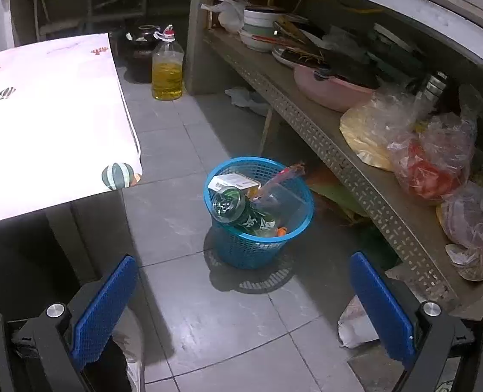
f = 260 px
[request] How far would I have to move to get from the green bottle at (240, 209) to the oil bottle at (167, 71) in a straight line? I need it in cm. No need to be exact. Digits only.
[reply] 96
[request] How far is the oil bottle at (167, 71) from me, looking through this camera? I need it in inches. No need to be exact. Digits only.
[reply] 44
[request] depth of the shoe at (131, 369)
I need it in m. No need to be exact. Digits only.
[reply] 0.41
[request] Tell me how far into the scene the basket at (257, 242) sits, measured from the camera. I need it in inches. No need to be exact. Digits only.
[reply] 20
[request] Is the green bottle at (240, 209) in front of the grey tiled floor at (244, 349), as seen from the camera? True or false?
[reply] true
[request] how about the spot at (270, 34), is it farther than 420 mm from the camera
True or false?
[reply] true
